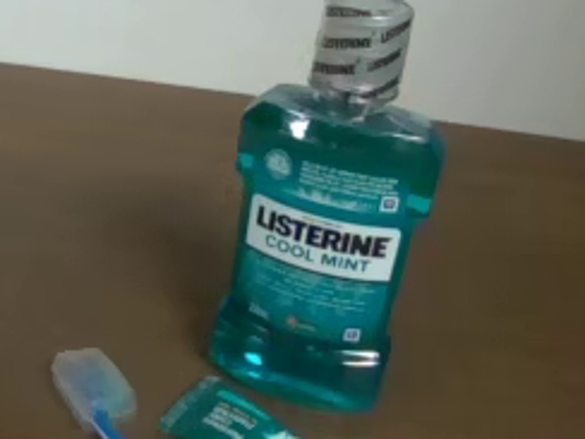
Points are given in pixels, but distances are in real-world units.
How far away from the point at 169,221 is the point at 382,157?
205 millimetres

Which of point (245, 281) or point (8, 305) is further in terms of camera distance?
point (8, 305)

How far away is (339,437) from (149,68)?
37.8 cm

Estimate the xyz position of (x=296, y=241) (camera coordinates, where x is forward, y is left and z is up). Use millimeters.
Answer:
(303, -1, -8)

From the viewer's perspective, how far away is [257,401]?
1.127 feet

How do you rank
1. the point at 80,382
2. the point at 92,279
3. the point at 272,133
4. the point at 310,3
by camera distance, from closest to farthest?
the point at 272,133, the point at 80,382, the point at 92,279, the point at 310,3

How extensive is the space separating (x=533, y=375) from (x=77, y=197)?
10.57 inches

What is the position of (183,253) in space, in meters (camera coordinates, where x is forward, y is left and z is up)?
(0.430, 0.061, -0.018)

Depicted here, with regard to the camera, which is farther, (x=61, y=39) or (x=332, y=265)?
(x=61, y=39)

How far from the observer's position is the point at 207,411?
0.32 meters

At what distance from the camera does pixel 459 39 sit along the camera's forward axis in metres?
0.60

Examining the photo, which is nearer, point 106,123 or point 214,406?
point 214,406

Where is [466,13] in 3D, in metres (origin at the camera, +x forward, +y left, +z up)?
(0.593, -0.129, 0.156)

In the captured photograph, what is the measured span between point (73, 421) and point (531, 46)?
0.45m

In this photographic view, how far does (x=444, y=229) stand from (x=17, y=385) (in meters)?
0.28

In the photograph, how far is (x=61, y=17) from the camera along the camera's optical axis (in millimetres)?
595

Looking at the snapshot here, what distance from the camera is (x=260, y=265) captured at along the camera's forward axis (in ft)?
1.04

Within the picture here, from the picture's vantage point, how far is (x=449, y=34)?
602 mm

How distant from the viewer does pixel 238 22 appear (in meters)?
0.60

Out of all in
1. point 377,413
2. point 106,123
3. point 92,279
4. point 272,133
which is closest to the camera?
point 272,133

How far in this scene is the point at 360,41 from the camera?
26.1 centimetres

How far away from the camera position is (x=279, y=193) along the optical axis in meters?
0.30

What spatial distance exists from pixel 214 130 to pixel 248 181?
0.886ft
